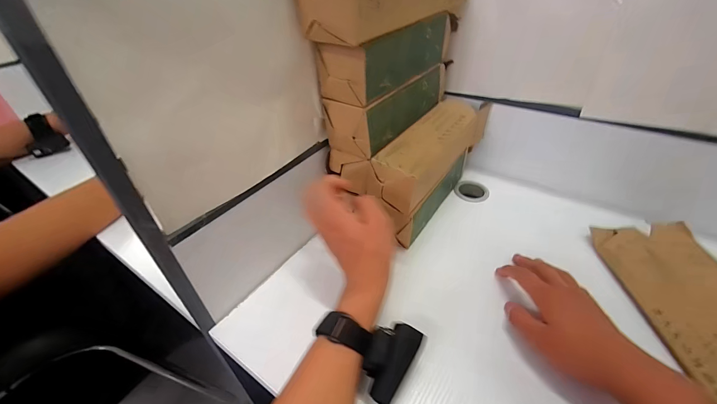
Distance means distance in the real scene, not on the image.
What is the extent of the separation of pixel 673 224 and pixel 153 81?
62.6 centimetres

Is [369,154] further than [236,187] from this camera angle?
Yes

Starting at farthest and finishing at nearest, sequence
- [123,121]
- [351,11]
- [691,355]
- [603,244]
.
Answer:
[603,244] → [691,355] → [351,11] → [123,121]

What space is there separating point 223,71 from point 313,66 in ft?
0.38

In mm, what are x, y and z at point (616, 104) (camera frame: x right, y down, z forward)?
(365, -139, 440)

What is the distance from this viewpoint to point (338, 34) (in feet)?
0.97

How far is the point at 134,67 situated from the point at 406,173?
0.27 metres

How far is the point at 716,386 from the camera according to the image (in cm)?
28.8

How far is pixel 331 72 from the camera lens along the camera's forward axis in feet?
1.14

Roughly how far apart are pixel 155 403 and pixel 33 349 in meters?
0.82

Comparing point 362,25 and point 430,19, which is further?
point 430,19

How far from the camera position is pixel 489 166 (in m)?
0.65

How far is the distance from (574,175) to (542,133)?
3.65 inches

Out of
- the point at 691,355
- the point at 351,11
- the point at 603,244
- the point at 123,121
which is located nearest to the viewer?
the point at 123,121

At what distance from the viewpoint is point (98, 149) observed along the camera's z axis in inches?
8.44

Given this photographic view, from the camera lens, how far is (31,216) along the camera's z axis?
0.45 meters

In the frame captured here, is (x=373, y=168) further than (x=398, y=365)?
Yes

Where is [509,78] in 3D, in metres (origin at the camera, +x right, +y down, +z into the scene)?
(0.246, -0.200, 0.506)

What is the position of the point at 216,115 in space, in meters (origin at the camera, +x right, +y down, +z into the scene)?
(-0.131, -0.080, 0.287)

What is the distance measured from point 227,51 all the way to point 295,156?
139 millimetres

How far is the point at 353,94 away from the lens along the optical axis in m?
0.35

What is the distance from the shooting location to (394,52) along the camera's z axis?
36.3 cm

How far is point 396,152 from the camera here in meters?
0.40
